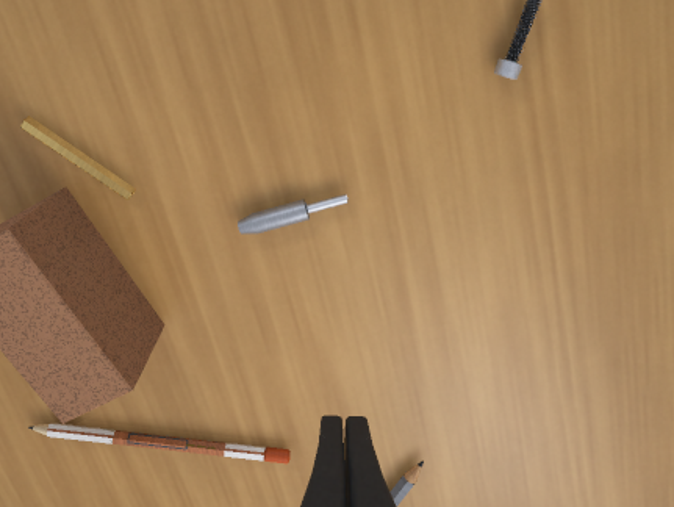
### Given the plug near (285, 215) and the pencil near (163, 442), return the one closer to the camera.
Of the plug near (285, 215) and the pencil near (163, 442), the lower depth value goes to the plug.

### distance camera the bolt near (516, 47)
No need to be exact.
The distance from the camera to the bolt near (516, 47) is 234 mm.

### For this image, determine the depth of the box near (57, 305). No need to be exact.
The camera sees the box near (57, 305) at a depth of 219 mm.

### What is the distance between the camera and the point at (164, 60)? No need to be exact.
The camera is separated from the point at (164, 60) by 239 mm.

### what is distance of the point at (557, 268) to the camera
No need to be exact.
In this image, the depth of the point at (557, 268) is roughly 277 mm.

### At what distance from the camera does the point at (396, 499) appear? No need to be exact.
The picture puts the point at (396, 499) at a depth of 316 mm.

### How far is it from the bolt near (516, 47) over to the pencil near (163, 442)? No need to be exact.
The estimated distance from the pencil near (163, 442) to the bolt near (516, 47) is 240 mm.

